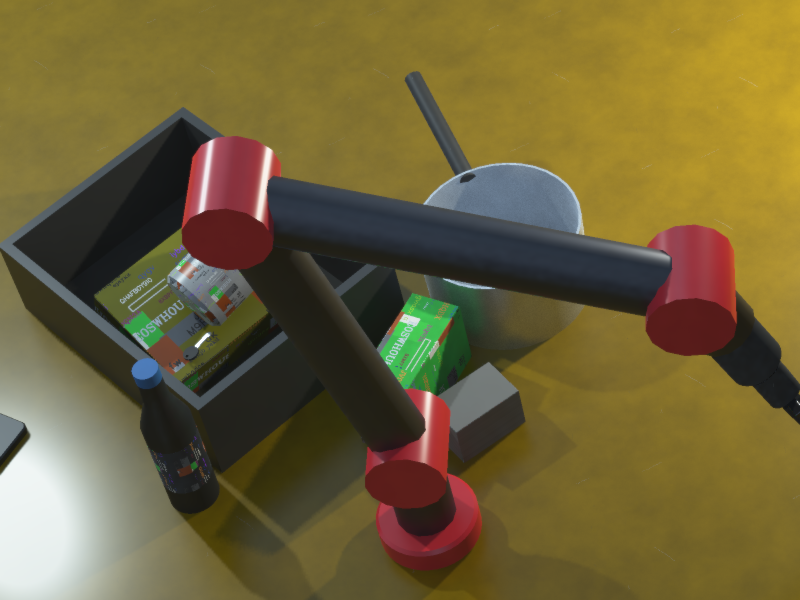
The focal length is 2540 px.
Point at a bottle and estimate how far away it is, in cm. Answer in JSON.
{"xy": [174, 442], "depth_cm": 284.8}
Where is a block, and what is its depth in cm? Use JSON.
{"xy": [481, 411], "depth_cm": 289.4}
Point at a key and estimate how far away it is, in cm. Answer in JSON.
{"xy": [194, 350], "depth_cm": 300.6}
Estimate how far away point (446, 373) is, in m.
2.973
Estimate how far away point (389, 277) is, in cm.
301.1
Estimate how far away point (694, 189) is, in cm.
313.7
